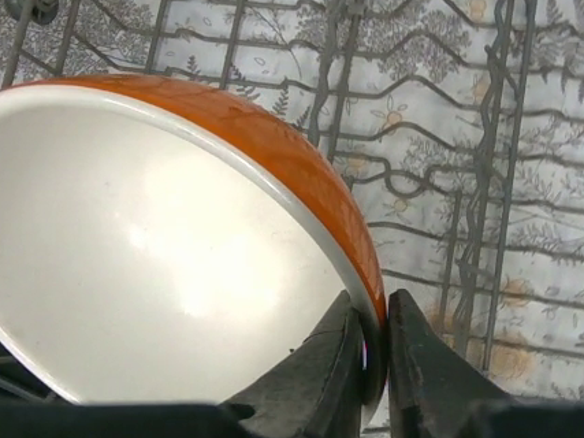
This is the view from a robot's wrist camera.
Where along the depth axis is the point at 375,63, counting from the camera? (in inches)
15.6 in.

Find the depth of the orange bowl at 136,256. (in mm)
186 mm.

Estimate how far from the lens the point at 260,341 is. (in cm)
18.2 cm.

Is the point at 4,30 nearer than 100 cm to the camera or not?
Yep.

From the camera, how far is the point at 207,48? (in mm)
433 mm.

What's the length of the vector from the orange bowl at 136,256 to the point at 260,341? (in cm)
4.5 cm.

